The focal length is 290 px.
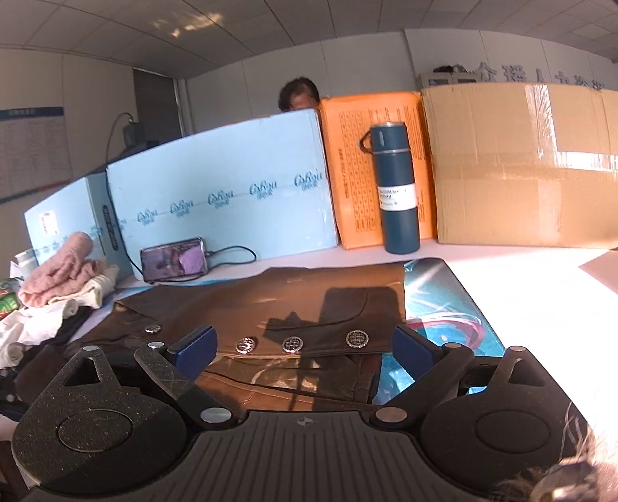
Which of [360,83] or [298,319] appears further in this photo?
[360,83]

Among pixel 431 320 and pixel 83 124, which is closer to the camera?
pixel 431 320

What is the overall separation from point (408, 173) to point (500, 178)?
157 millimetres

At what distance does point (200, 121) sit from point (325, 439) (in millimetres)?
4766

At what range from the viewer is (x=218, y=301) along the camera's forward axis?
1.265 feet

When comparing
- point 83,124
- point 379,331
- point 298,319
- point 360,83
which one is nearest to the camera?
point 379,331

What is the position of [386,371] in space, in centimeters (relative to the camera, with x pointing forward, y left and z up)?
(23.0, -6.5, -10.0)

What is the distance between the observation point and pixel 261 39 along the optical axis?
10.155 feet

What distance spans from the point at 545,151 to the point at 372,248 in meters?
0.36

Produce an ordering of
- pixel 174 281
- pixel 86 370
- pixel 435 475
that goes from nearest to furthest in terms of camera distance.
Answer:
pixel 435 475, pixel 86 370, pixel 174 281

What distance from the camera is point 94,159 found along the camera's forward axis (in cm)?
230.8

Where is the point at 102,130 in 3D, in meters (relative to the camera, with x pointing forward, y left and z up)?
(2.376, 2.144, 1.280)

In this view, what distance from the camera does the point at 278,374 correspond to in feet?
0.79

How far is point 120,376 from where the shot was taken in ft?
0.23

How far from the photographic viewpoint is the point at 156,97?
3.27 metres

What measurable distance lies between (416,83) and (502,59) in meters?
1.46

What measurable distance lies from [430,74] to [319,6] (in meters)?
1.66

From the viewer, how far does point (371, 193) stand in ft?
1.73

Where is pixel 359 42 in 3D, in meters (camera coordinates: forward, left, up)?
(3.375, -0.717, 2.900)

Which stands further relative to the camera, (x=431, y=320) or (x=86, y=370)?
(x=431, y=320)

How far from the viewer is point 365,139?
496 mm

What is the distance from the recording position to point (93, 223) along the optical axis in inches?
22.22

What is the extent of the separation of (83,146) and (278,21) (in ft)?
8.19
